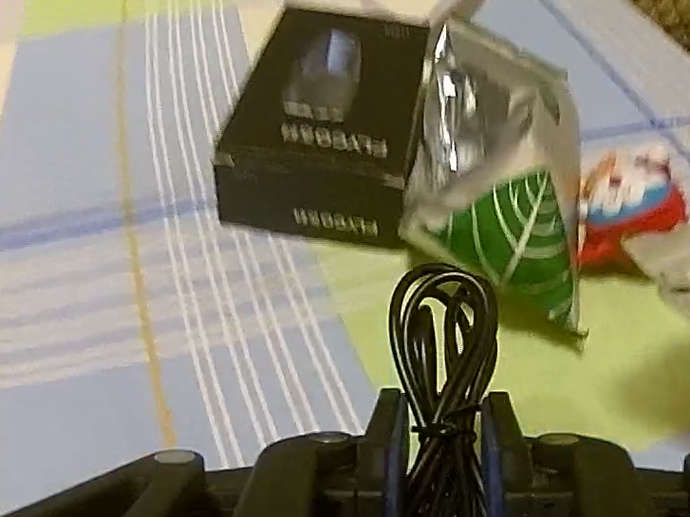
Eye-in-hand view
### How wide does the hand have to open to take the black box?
8.0cm

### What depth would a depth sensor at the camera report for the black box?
27.8cm

